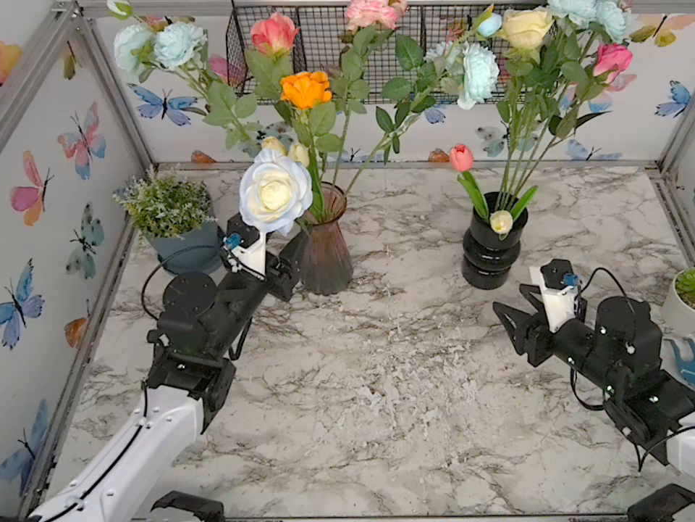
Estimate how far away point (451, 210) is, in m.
1.154
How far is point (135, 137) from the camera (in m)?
1.175
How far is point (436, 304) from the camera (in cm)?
100.7
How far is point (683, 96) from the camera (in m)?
1.131
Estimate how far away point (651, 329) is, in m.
0.605
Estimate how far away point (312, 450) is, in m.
0.848
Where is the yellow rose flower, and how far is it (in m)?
(524, 29), 0.785 m
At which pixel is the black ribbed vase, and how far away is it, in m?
(494, 234), 0.787 m
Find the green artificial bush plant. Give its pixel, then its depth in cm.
(165, 206), 93.5 cm
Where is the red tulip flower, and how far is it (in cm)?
(462, 158), 82.3 cm
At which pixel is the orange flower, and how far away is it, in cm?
(306, 89), 81.4 cm
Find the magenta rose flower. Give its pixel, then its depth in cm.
(613, 59), 78.2 cm
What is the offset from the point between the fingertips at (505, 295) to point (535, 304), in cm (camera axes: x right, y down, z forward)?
4.2, 1.2, -0.5
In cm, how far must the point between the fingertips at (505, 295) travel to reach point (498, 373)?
19.1
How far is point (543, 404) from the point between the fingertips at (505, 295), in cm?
22.4
